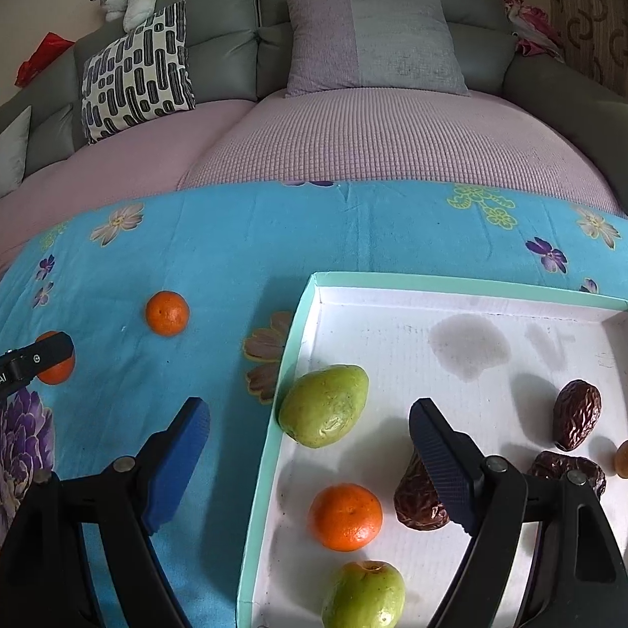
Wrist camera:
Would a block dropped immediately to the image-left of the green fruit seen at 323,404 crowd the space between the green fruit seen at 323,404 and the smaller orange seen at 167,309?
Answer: yes
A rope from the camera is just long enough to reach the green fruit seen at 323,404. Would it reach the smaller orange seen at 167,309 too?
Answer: no
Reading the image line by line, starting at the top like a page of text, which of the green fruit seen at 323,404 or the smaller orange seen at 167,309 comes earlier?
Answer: the smaller orange
